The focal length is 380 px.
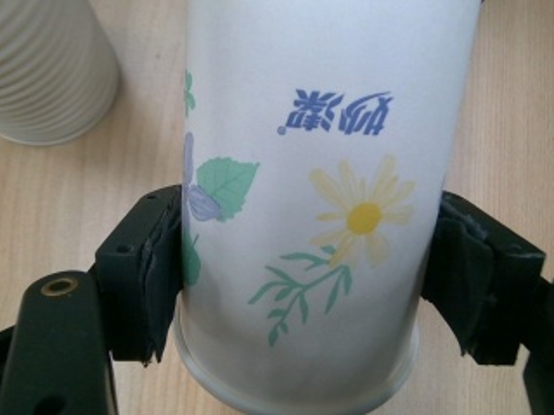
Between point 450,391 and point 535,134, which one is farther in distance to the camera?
point 535,134

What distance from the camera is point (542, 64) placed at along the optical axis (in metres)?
0.216

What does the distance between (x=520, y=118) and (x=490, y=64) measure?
34 millimetres

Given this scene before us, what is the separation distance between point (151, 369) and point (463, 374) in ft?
0.490

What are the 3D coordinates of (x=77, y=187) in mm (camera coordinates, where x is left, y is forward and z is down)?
(96, 175, -10)

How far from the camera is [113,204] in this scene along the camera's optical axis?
175mm

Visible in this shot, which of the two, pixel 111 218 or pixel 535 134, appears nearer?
pixel 111 218

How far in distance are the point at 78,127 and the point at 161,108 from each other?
0.040 m

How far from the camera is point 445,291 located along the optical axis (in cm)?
8.5

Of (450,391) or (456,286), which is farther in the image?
(450,391)

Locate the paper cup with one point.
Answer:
[317, 189]

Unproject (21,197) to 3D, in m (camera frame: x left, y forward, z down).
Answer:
(0.121, 0.171, -0.005)

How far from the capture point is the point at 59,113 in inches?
6.02

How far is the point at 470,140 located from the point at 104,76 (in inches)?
7.34

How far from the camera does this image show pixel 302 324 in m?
0.074

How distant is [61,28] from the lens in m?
0.124

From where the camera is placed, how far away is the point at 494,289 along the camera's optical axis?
0.070 meters

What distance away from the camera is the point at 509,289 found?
0.227ft
